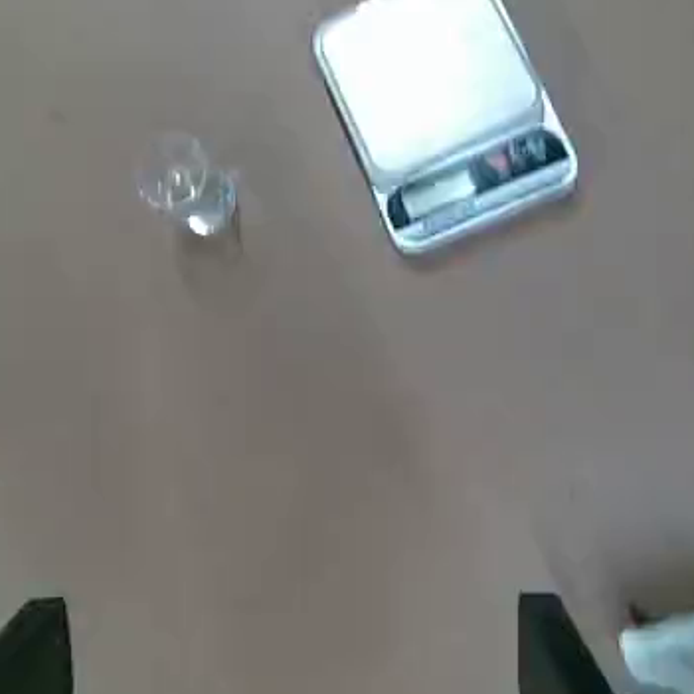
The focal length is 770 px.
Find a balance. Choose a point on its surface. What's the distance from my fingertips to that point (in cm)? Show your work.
Where the fingertips would meet: pixel (300, 599), depth ≈ 15.6 cm
Balance: pixel (451, 121), depth ≈ 58.2 cm
Ahead = object depth − fingertip depth = 58.2 − 15.6 = 42.6 cm
Right of the fingertips ≈ 9.1 cm
Down from the fingertips ≈ -21.4 cm
Straight-line distance = √(ahead² + right² + down²) = √(42.6² + 9.1² + (-21.4)²) = 48.5 cm
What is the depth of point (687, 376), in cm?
54.4
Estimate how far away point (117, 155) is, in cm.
67.5
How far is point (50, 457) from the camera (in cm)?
63.5
